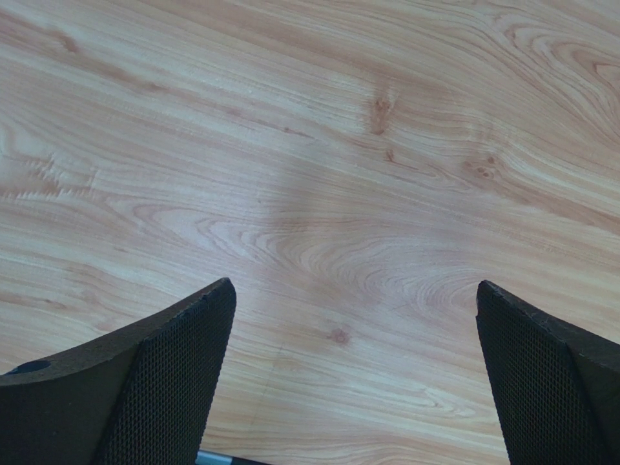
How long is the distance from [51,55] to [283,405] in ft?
0.959

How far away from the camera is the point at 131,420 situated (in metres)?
0.086

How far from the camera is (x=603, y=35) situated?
296 millimetres

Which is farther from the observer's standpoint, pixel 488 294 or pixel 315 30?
pixel 315 30

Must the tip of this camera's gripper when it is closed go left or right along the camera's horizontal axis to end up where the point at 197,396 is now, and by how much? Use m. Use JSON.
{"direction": "left", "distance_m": 0.047}

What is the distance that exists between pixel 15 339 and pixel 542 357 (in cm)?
34.7

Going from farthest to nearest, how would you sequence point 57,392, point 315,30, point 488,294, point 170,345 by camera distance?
point 315,30
point 488,294
point 170,345
point 57,392

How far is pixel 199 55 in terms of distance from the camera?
29.4 centimetres

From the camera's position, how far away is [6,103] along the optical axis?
296mm

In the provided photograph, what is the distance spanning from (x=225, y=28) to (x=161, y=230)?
0.145 metres

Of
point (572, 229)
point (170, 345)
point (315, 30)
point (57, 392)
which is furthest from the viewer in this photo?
point (572, 229)

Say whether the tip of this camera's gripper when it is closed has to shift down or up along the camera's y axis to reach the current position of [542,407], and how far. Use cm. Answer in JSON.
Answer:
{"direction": "down", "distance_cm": 2.0}

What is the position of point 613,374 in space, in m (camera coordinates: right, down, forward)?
(0.052, 0.024, 0.066)

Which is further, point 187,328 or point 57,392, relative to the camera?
point 187,328

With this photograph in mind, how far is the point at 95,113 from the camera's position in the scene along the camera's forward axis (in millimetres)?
298

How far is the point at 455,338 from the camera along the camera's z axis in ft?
1.063

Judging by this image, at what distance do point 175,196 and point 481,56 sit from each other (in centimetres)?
24.3

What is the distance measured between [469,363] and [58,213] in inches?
12.75

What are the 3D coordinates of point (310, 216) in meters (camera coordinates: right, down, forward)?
(0.002, -0.012, 0.309)

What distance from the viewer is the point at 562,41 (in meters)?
0.296

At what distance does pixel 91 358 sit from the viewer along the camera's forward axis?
0.277 feet

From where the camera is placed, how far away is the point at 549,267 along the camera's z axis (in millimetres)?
318

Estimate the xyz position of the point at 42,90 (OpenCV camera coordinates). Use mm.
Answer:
(-174, -93, 295)

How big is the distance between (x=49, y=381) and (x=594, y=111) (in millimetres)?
370

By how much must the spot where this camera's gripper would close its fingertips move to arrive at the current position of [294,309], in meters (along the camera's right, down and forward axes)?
(-0.027, 0.037, 0.170)

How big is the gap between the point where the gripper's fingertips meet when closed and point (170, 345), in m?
0.067

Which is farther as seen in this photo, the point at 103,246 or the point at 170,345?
the point at 103,246
